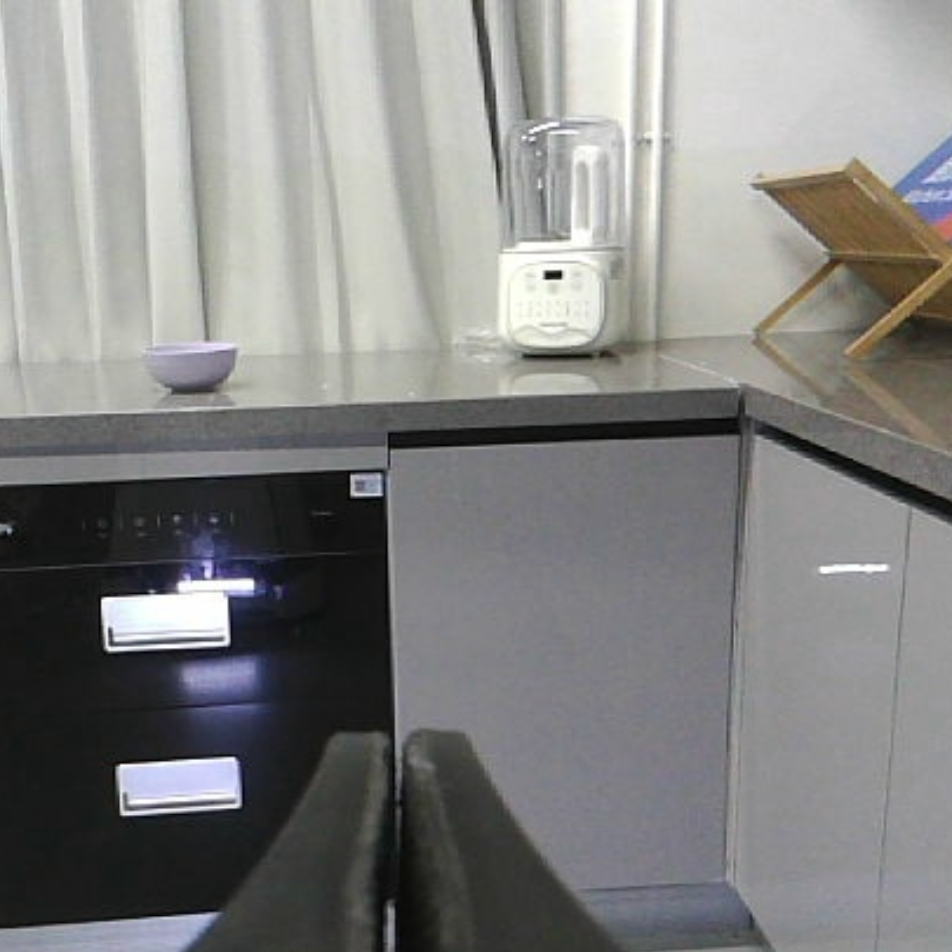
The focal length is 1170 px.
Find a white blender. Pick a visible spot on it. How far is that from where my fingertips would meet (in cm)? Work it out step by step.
Where the fingertips would meet: at (402, 820), depth ≈ 12.0 cm
White blender: at (560, 292), depth ≈ 180.7 cm
Forward = object depth - fingertip depth = 180.7 - 12.0 = 168.7 cm
Right of the fingertips ≈ 24.5 cm
Down from the fingertips ≈ -39.2 cm
Distance = √(forward² + right² + down²) = √(168.7² + 24.5² + (-39.2)²) = 174.9 cm
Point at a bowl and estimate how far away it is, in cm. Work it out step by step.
Position in the image: (184, 365)
Edge pixels: (149, 366), (231, 366)
Apparent span = 231 - 149 = 82 px
True span ≈ 10.8 cm
Depth = focal length × true span / apparent span = 1170 × 10.8 / 82 = 154.1 cm
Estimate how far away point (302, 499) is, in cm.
150.7
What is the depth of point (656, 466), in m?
1.516
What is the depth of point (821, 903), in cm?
135.2
